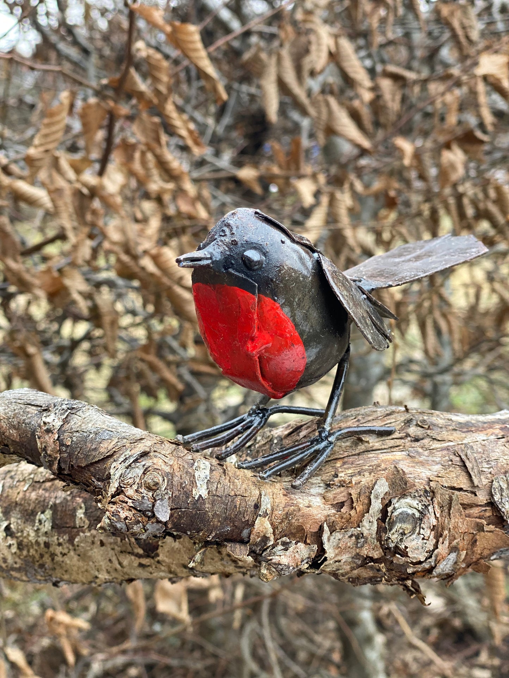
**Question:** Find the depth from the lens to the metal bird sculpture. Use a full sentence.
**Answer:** The camera is separated from the metal bird sculpture by 36.8 cm.

